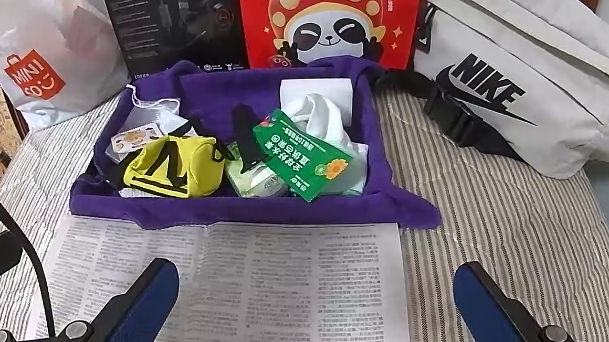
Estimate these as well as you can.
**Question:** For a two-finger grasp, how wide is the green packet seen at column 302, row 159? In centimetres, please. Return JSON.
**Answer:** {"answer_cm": 4.9}

